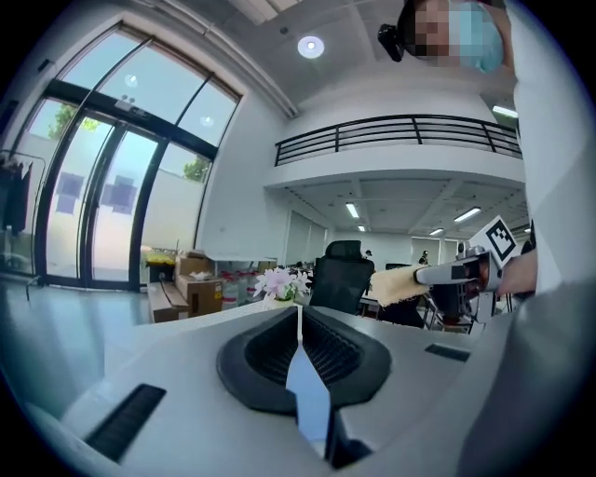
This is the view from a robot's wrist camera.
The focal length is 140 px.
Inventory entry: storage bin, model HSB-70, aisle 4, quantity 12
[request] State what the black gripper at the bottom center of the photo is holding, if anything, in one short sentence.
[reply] The gripper isn't holding anything.
[request] How far apart are the spot at <396, 284> and the spot at <402, 245> in real space, point to point?
[reply] It's about 6.3 m.
[request] Seen from the camera, which is farther off, the spot at <414, 233> or the spot at <396, 284>?
[reply] The spot at <414, 233> is farther.
[request] Depth reading at the spot at <327, 218>?
[reply] Approximately 5.9 m.
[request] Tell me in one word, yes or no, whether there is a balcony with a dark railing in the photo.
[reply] Yes
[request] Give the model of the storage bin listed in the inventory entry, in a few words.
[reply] Model HSB-70
[request] Tell me the distance from the viewpoint to the spot at <416, 286>.
[reply] Close to 0.2 m.
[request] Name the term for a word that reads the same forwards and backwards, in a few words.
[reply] A palindrome
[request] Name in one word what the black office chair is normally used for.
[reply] Sitting
